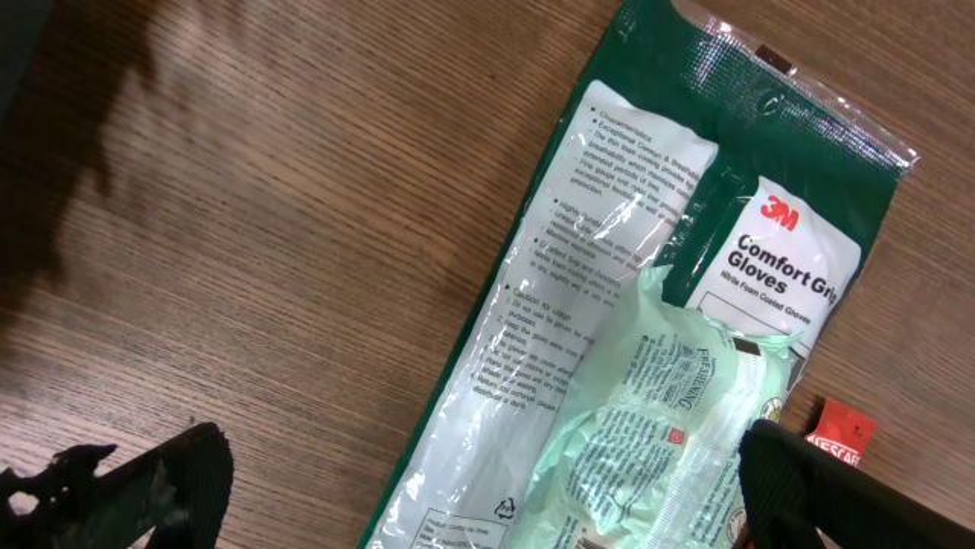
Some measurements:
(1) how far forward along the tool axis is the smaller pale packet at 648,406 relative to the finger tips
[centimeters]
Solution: 5
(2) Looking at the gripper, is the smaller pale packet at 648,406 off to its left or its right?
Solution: right
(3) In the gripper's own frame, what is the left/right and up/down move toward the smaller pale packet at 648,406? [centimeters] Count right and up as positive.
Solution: [5, -3]
